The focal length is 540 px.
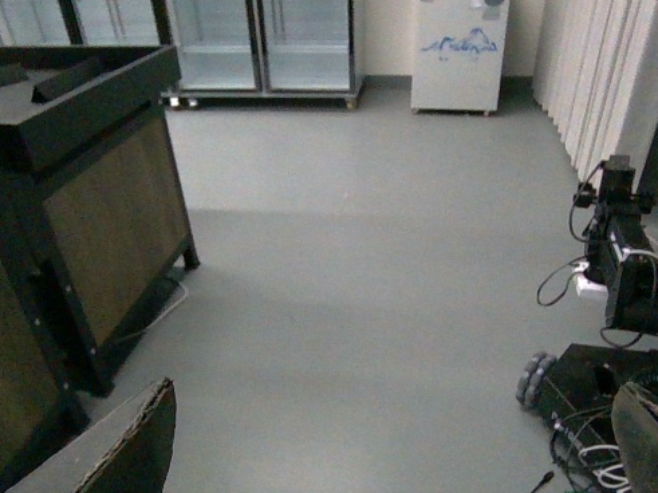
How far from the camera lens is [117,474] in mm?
78

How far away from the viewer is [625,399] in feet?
0.309

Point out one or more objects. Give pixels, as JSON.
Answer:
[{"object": "dark wooden stand", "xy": [70, 193]}, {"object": "small white freezer", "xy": [460, 20]}]

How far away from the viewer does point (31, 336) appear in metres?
1.063

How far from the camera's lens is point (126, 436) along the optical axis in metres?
0.080
